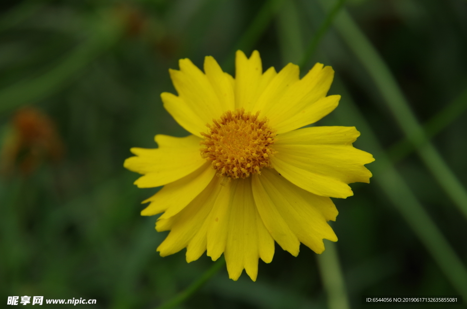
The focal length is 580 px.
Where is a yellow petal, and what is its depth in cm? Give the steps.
Location: (322, 160)
Edge pixels: (274, 150), (371, 173)
Span in pixels = √((371 - 274)² + (173 - 150)²) = 100 px
Physical span ≈ 1.9 cm
Distance from the camera = focal length · physical span / span in pixels = 580 · 1.9 / 100 = 11.0 cm
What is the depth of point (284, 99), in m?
0.121
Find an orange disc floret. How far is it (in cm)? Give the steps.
Location: (238, 143)
Edge pixels: (200, 151), (274, 136)
Span in pixels = √((274 - 200)² + (151 - 136)²) = 76 px
Physical span ≈ 1.5 cm
Distance from the camera = focal length · physical span / span in pixels = 580 · 1.5 / 76 = 11.4 cm
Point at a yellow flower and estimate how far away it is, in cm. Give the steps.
Location: (249, 162)
Edge pixels: (156, 228), (339, 99)
Span in pixels = √((339 - 156)² + (228 - 99)²) = 224 px
Physical span ≈ 4.6 cm
Distance from the camera = focal length · physical span / span in pixels = 580 · 4.6 / 224 = 11.9 cm
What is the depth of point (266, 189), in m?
0.120
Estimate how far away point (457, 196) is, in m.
0.151
